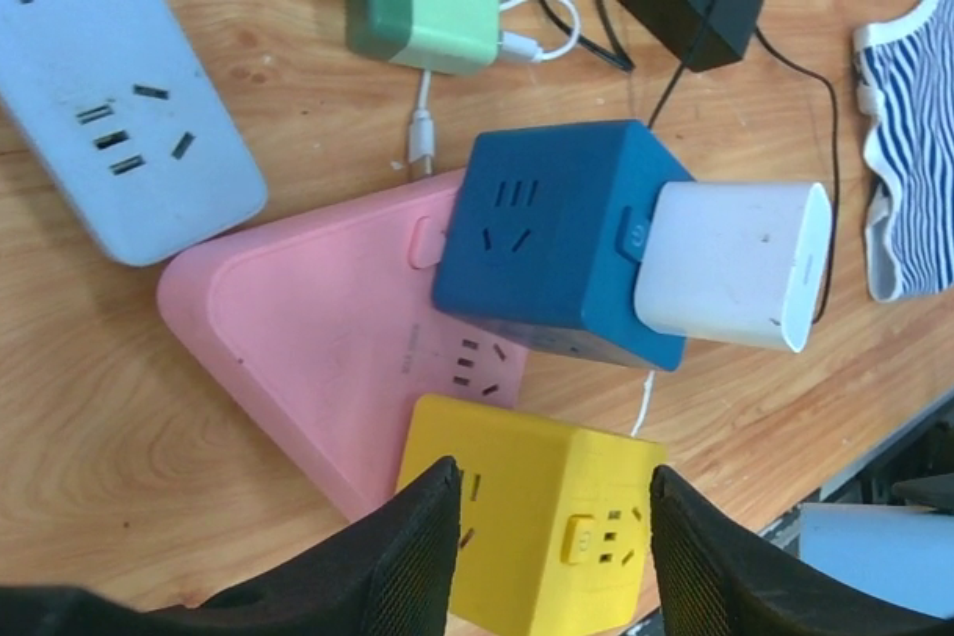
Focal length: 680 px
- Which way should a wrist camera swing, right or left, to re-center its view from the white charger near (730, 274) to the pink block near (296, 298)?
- Left
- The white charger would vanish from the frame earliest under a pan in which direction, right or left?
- Left
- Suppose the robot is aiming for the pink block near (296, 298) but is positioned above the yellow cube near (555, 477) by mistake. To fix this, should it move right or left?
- Left
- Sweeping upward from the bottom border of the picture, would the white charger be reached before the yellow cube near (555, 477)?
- No
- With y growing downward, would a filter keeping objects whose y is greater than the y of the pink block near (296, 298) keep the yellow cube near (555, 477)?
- Yes
